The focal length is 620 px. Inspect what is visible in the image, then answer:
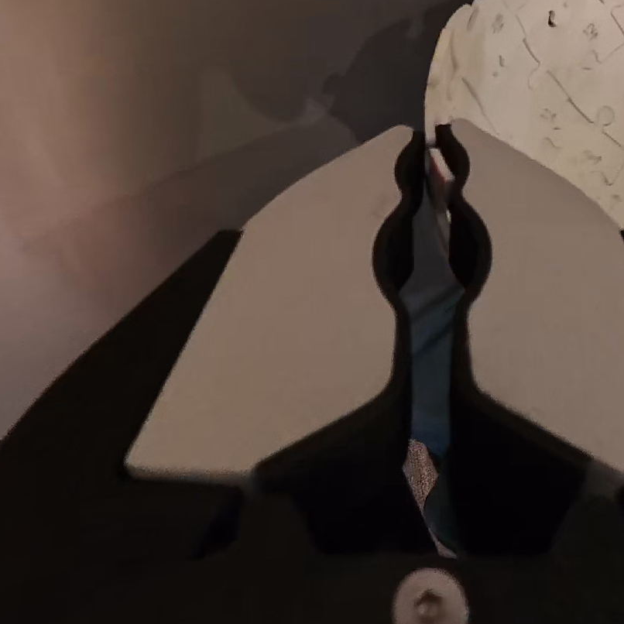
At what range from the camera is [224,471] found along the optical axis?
0.07m

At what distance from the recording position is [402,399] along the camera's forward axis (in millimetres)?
75

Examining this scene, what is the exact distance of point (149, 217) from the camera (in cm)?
16.8

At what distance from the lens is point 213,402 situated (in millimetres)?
77

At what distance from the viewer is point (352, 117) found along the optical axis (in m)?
0.16

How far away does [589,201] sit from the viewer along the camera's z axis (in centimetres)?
9.3
